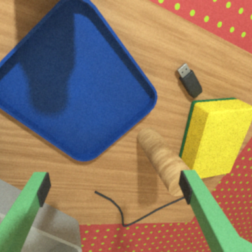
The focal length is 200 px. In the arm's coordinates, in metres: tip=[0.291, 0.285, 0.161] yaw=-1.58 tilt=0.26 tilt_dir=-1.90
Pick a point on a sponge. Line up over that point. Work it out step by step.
Sponge: at (214, 134)
Spot straight below the gripper: (87, 100)
Offset right in the image ≈ 0.150 m
Offset up in the image ≈ -0.049 m
Image right, in the arm's axes = (cos(yaw), sin(yaw)) = (cos(-1.58), sin(-1.58)) = (-0.009, -1.000)
Image up, in the arm's axes = (-sin(yaw), cos(yaw)) = (1.000, -0.009)
Move = offset right · image right + offset up · image up = 0.150 · (-0.009, -1.000) + (-0.049) · (1.000, -0.009) = (-0.050, -0.150) m
Goal = tip + move = (0.291, 0.285) + (-0.050, -0.150) = (0.241, 0.135) m
Length of the move = √((-0.050)² + (-0.150)²) = 0.158 m
Lined up before the move (within 0.02 m)? 0.158 ≥ 0.02, so no
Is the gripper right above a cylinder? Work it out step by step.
Cylinder: at (162, 159)
Spot straight below the gripper: (87, 100)
Offset right in the image ≈ 0.067 m
Offset up in the image ≈ -0.050 m
Image right, in the arm's axes = (cos(yaw), sin(yaw)) = (cos(-1.58), sin(-1.58)) = (-0.009, -1.000)
Image up, in the arm's axes = (-sin(yaw), cos(yaw)) = (1.000, -0.009)
Move = offset right · image right + offset up · image up = 0.067 · (-0.009, -1.000) + (-0.050) · (1.000, -0.009) = (-0.051, -0.067) m
Goal = tip + move = (0.291, 0.285) + (-0.051, -0.067) = (0.240, 0.218) m
Length of the move = √((-0.051)² + (-0.067)²) = 0.084 m
Lined up (within 0.02 m)? 0.084 ≥ 0.02, so no
